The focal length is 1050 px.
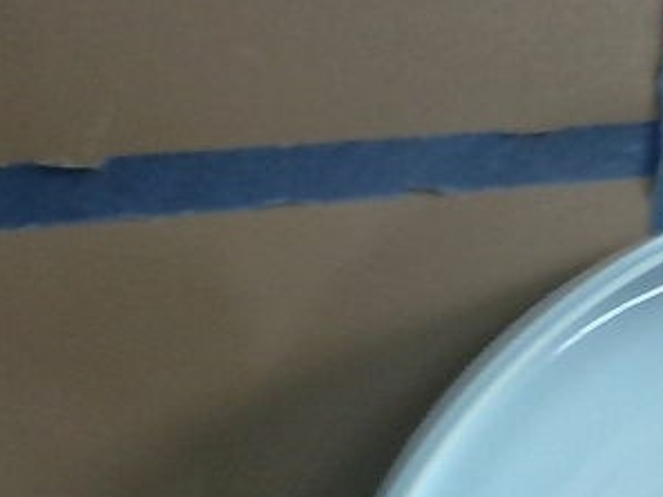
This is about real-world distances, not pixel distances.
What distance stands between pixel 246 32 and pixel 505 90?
4.3cm

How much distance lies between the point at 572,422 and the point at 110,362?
78 millimetres

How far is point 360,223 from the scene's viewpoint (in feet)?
0.554

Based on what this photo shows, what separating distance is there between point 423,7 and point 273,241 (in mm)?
43

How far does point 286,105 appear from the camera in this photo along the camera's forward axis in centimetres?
16.2

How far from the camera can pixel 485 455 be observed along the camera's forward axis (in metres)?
0.173

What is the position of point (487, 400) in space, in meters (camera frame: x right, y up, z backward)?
(0.024, -0.024, -0.163)

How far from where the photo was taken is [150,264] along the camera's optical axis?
0.162 metres

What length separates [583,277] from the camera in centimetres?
17.7

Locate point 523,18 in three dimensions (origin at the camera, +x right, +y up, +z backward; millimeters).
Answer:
(31, 37, -168)

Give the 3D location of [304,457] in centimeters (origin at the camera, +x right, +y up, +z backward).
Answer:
(-0.4, -3.5, -17.5)

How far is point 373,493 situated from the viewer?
180 mm

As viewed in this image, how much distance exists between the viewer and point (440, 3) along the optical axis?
16.4 cm

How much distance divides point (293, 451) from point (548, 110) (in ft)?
0.231

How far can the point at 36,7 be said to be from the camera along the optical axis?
15.1 centimetres

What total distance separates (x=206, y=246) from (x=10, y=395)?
0.121 feet

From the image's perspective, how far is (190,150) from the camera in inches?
6.31

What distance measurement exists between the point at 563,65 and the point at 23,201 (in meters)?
0.088
